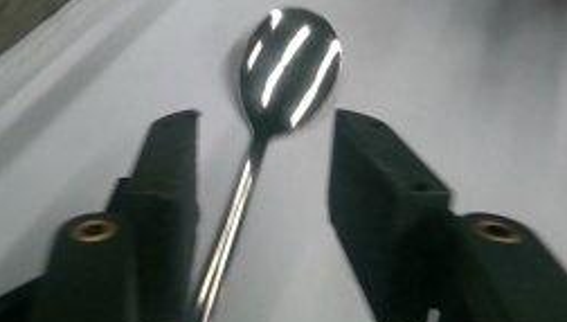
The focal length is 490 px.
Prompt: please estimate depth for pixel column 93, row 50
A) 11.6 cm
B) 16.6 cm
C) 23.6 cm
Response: B

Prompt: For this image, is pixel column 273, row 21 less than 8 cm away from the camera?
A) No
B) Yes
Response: A

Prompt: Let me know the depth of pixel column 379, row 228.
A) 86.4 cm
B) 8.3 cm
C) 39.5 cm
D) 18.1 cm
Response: B

